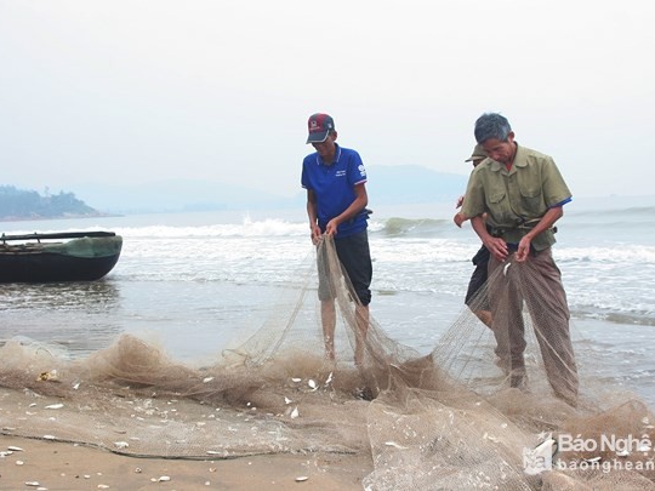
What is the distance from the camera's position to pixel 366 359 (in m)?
4.10

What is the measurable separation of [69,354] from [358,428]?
313cm

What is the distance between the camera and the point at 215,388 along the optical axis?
4189mm

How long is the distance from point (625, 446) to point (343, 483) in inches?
42.6

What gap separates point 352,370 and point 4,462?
1906mm

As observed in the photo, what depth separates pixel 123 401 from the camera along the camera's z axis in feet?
13.5

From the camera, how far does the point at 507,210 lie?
3.92m

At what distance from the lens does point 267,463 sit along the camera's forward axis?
3.04 metres

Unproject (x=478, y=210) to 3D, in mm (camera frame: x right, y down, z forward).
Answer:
(857, -200, 4058)

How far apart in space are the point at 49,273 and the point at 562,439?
40.2 ft

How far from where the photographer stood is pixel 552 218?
3.78 metres

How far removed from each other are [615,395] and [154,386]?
103 inches

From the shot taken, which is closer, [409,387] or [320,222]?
[409,387]

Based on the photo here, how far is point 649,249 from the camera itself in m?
15.8

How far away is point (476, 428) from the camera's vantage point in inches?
117

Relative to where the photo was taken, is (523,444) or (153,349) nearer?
(523,444)

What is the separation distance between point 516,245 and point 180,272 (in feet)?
41.1

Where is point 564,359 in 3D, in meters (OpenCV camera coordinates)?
(1.24, 0.60, 3.73)

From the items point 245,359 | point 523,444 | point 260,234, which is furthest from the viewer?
point 260,234

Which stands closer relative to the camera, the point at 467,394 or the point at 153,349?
the point at 467,394

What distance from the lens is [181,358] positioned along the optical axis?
5119 millimetres

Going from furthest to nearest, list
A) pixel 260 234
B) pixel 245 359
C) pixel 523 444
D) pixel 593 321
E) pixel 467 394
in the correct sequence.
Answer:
pixel 260 234 → pixel 593 321 → pixel 245 359 → pixel 467 394 → pixel 523 444

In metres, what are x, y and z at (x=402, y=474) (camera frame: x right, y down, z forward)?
(0.28, 0.85, 2.67)
